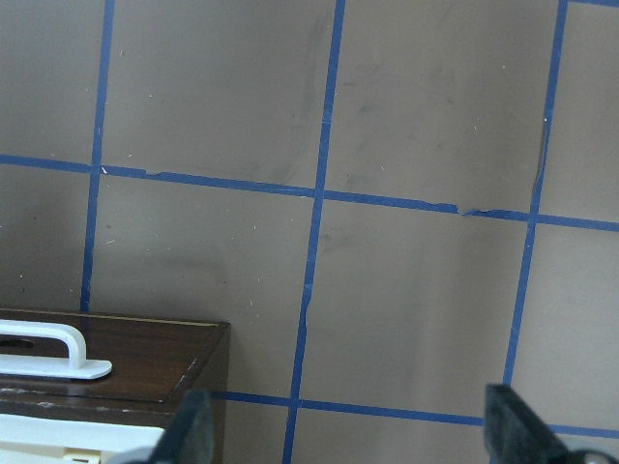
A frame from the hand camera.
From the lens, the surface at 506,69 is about 48 centimetres away.
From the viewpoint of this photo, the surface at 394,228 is 49 centimetres away.
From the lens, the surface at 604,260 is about 50 centimetres away.
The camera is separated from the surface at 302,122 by 48 centimetres.
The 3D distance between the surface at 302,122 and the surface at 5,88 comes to 32 centimetres.
